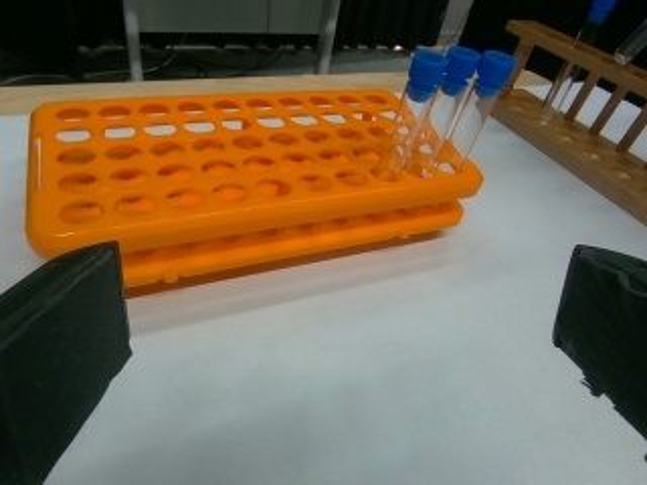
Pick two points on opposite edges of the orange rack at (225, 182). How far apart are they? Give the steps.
Real span ≈ 24.2 cm
Opposite edges: (27, 196), (482, 178)
Span in pixels = √((482 - 27)² + (196 - 178)²) = 455 px
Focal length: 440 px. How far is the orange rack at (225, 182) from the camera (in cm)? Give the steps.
Distance from the camera = focal length · real span / span in pixels = 440 · 24.2 / 455 = 23.4 cm
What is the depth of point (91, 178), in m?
0.213
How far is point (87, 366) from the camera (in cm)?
7.3
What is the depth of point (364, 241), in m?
0.255
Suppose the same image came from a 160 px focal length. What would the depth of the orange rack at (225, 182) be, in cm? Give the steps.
Distance from the camera = focal length · real span / span in pixels = 160 · 24.2 / 455 = 8.5 cm
